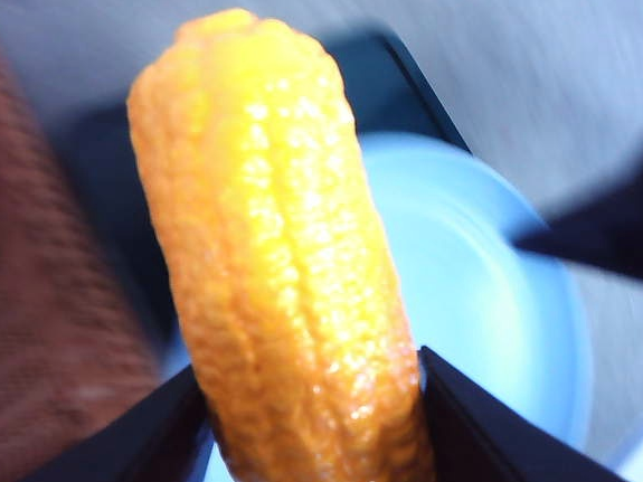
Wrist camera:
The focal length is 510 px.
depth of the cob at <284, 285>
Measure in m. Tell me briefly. Looks like 0.084 meters.
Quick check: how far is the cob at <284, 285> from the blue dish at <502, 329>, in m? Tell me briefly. About 0.308 meters.
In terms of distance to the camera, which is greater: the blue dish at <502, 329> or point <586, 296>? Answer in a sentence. Point <586, 296> lies farther out.
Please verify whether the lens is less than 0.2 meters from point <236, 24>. yes
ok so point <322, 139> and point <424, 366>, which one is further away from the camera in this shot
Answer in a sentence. That would be point <424, 366>.
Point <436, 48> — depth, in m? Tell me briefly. Estimated at 0.456 meters.
